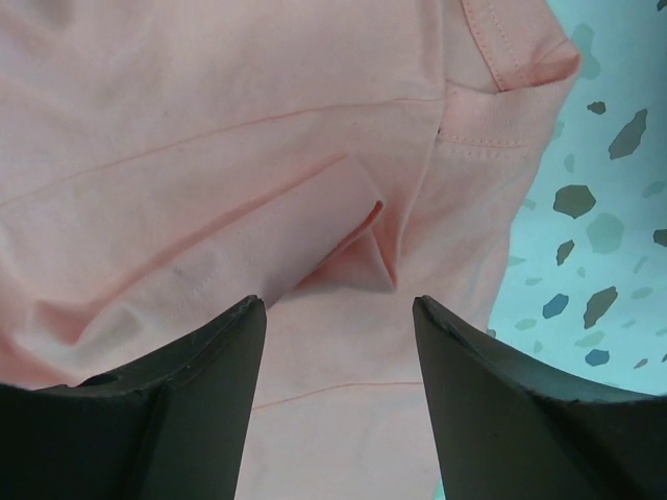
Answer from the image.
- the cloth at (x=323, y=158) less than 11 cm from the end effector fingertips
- yes
